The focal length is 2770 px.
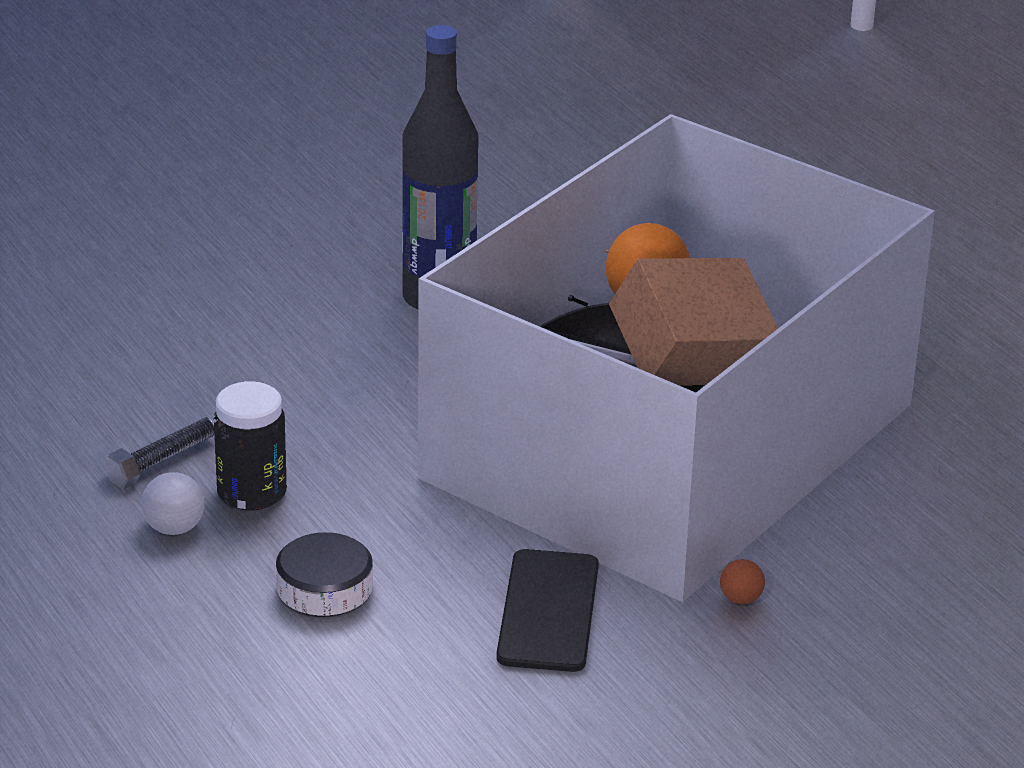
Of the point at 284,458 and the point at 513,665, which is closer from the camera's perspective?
the point at 513,665

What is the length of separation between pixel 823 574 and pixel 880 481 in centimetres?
16.0

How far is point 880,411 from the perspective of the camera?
266.9 cm

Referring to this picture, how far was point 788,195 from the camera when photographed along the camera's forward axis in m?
2.698

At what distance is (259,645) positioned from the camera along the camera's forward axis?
94.25 inches

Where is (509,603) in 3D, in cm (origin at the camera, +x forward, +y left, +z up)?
(243.7, 0.2, -19.3)

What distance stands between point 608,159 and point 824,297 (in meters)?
0.308

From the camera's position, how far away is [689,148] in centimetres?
274.9

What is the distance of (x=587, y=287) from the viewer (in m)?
2.729

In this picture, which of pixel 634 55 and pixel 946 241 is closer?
pixel 946 241

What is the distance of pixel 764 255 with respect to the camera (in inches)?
108.28

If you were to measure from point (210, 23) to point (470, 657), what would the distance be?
124.6cm

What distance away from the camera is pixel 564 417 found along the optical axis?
96.25 inches

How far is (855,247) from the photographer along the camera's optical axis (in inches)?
105.31

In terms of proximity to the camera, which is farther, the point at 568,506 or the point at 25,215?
the point at 25,215

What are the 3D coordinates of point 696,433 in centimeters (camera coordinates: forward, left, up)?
(235.8, -15.7, -4.2)

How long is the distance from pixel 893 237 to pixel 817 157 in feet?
1.666
